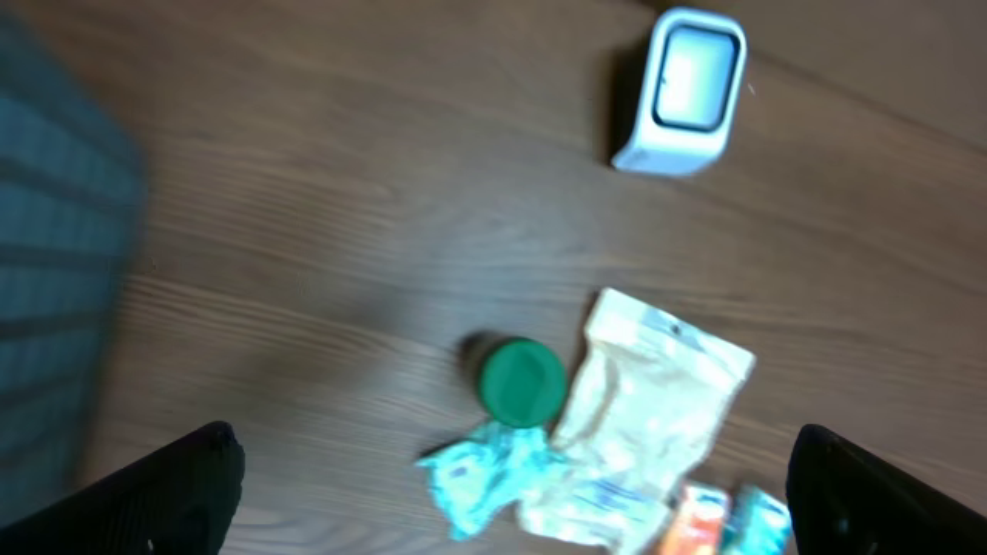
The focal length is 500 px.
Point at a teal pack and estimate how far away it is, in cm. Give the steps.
Location: (488, 467)
Opposite edges: (436, 503), (546, 442)
Size in pixels = √((546 - 436)² + (503 - 442)²) = 126 px
Actual size ≈ 10.8 cm
Depth = focal length × actual size / size in pixels = 500 × 10.8 / 126 = 42.9 cm
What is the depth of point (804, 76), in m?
0.544
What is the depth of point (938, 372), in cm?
57.5
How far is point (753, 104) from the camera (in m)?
0.527
